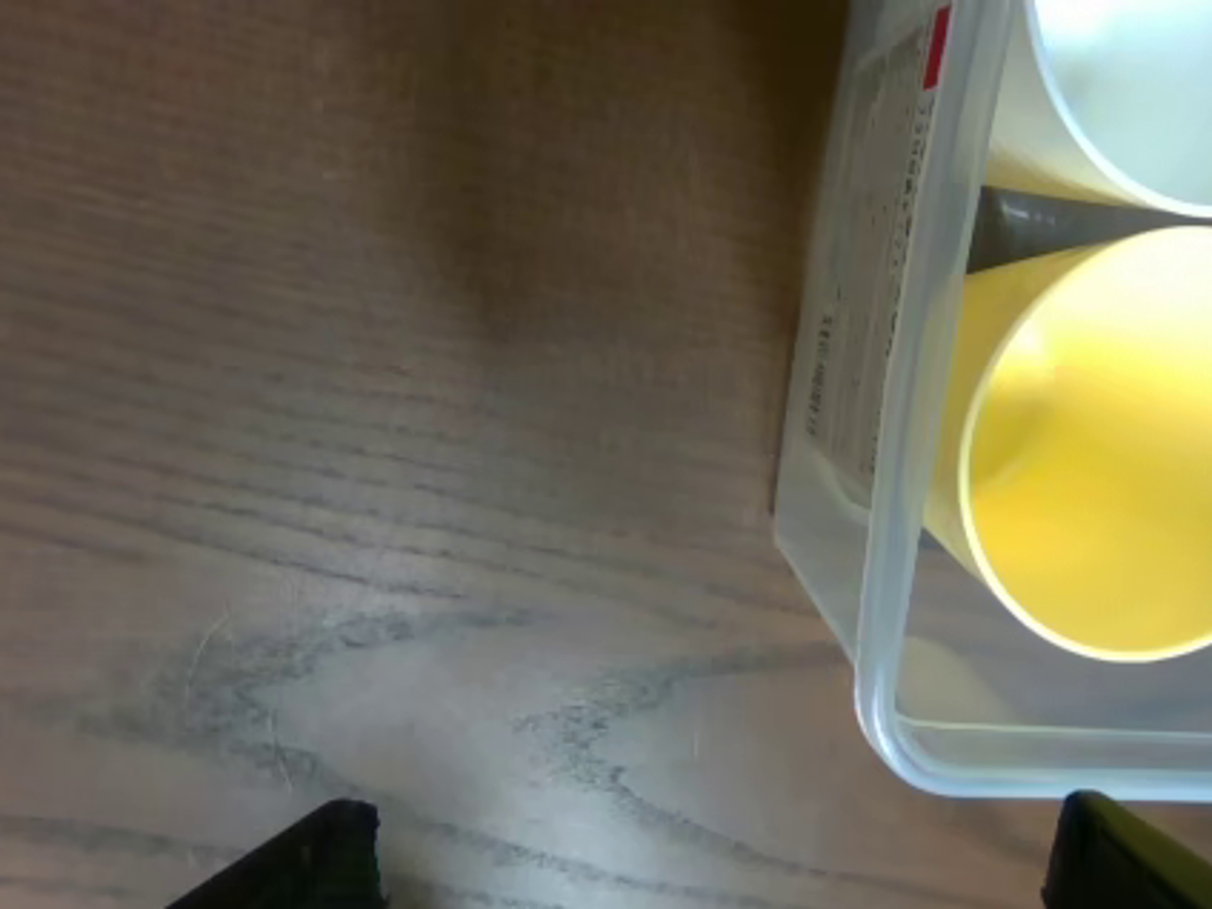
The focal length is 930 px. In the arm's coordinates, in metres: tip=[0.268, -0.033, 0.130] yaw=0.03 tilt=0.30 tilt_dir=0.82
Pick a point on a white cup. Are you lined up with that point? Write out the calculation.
White cup: at (1181, 104)
Going straight down, the gripper lands at: (570, 512)
Error right in the picture ≈ 0.096 m
Error up in the picture ≈ 0.086 m
Picture right, in the arm's axes = (cos(yaw), sin(yaw)) = (cos(0.03), sin(0.03)) = (1.000, 0.030)
Picture up, in the arm's axes = (-sin(yaw), cos(yaw)) = (-0.030, 1.000)
Move = error right × picture right + error up × picture up = 0.096 × (1.000, 0.030) + 0.086 × (-0.030, 1.000) = (0.093, 0.089) m
Target = tip + move = (0.268, -0.033) + (0.093, 0.089) = (0.361, 0.056) m
Distance to move = √(0.093² + 0.089²) = 0.129 m
Lined up (within 0.02 m)? 0.129 ≥ 0.02, so no
